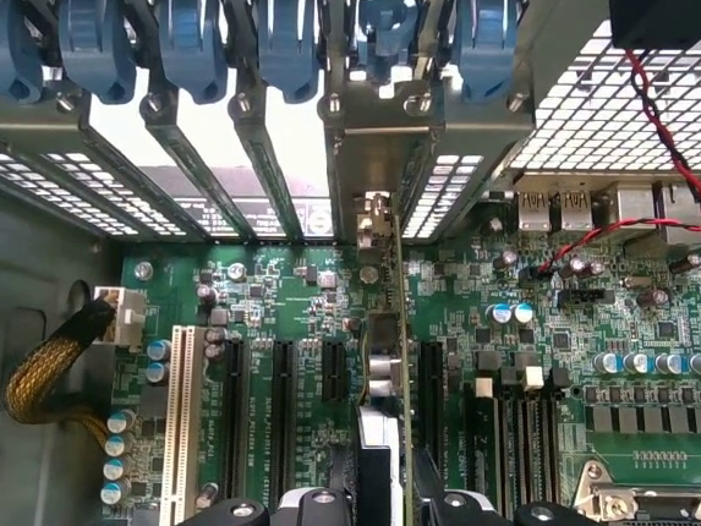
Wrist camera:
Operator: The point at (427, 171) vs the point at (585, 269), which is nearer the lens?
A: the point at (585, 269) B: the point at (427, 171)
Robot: B: the point at (427, 171)
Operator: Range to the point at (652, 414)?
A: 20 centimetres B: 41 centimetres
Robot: A: 20 centimetres
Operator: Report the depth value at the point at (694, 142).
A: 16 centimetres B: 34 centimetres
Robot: A: 16 centimetres
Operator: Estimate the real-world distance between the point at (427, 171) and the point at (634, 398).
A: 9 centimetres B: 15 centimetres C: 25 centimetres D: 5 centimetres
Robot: B: 15 centimetres
